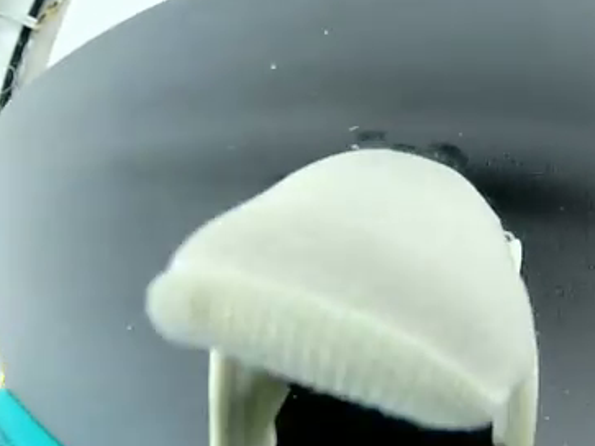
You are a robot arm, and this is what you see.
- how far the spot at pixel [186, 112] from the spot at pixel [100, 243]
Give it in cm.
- 10.5cm
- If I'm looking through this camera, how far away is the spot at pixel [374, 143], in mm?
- 143mm
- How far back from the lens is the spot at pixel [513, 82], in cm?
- 12.0cm
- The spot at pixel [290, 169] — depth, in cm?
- 15.6cm
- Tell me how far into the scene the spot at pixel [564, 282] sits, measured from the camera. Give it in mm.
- 111mm
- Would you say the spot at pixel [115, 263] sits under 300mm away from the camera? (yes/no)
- Yes
